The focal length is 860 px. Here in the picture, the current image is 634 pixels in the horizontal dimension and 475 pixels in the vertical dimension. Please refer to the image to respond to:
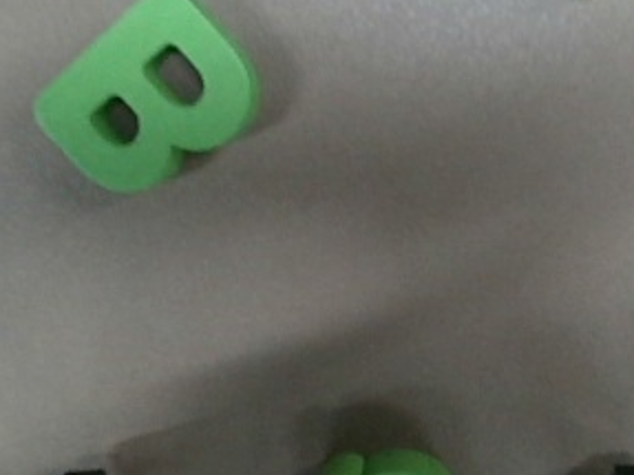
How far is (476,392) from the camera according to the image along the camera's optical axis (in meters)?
0.15

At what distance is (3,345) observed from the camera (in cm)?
15.4

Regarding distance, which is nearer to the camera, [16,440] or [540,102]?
[540,102]

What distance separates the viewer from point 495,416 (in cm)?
14.7

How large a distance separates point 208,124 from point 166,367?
1.74 inches

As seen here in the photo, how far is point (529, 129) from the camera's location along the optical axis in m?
0.14

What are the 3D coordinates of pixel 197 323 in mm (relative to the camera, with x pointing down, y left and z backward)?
(14, 20, -150)

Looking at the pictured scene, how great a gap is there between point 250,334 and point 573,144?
0.06 meters

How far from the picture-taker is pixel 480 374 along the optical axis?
0.478 feet

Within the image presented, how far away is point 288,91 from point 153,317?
0.04 meters

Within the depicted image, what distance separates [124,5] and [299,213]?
44mm

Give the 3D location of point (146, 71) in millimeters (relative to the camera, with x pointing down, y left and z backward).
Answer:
(-26, 26, -135)

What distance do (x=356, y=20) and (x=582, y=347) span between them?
6.6 centimetres

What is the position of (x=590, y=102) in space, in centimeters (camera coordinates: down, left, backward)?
(-2.2, -4.4, -13.3)

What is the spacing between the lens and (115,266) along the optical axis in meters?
0.15

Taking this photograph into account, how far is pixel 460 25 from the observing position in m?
0.13

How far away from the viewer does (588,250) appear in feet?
0.46

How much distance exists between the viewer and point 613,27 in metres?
0.13

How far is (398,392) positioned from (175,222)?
47 mm

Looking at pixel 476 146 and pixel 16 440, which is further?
pixel 16 440
